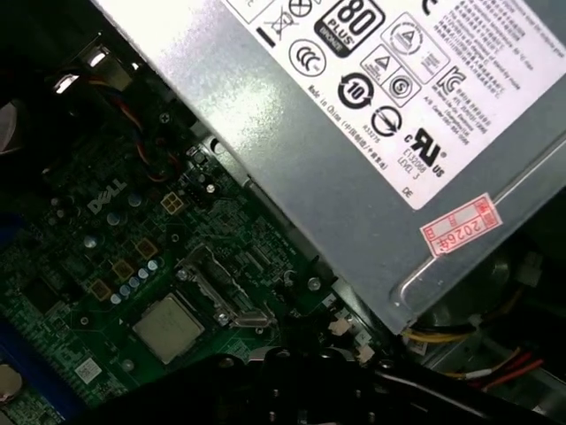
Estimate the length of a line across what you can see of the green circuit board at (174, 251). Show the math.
Physical span ≈ 15.8 cm
Edges: (50, 364), (242, 190)
Span in pixels = sqrt((242 - 50)^2 + (364 - 190)^2) = 259 px
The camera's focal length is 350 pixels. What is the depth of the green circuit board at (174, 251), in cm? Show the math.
Distance from the camera = focal length * physical span / span in pixels = 350 * 15.8 / 259 = 21.4 cm
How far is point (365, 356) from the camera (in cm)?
20.3
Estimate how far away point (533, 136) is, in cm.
6.7
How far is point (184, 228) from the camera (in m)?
0.209
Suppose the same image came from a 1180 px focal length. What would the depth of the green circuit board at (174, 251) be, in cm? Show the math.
Distance from the camera = focal length * physical span / span in pixels = 1180 * 15.8 / 259 = 72.0 cm
